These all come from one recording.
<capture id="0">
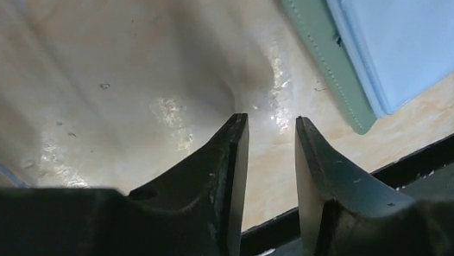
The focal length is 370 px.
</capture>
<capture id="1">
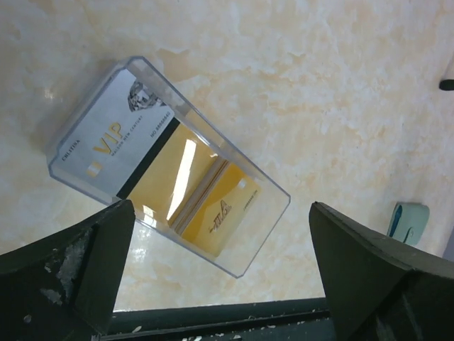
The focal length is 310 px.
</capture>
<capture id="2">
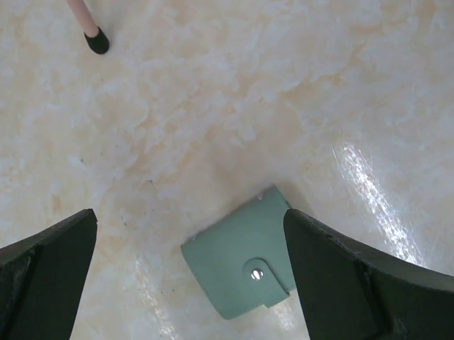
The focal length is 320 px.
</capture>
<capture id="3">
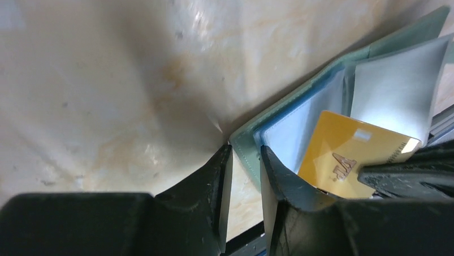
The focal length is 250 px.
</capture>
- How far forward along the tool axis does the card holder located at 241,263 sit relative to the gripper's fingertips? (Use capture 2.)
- Estimated 35 mm.
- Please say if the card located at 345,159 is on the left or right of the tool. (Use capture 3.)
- I'd say right.
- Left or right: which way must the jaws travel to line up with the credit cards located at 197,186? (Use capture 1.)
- Left for the credit cards located at 197,186.
